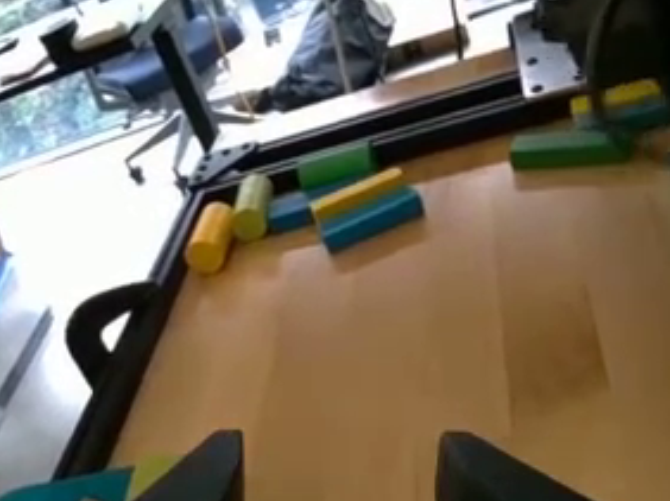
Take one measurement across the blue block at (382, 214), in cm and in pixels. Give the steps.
True span ≈ 7.2 cm
Opposite edges: (325, 239), (419, 199)
Span in pixels = √((419 - 325)² + (239 - 199)²) = 102 px
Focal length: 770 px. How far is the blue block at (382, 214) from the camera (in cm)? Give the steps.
Distance = focal length · true span / span in pixels = 770 · 7.2 / 102 = 54.4 cm
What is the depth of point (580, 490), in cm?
33.5
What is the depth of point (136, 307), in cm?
57.5
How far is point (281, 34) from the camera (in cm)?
331.6
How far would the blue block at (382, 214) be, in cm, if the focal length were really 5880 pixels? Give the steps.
Distance = focal length · true span / span in pixels = 5880 · 7.2 / 102 = 415.1 cm
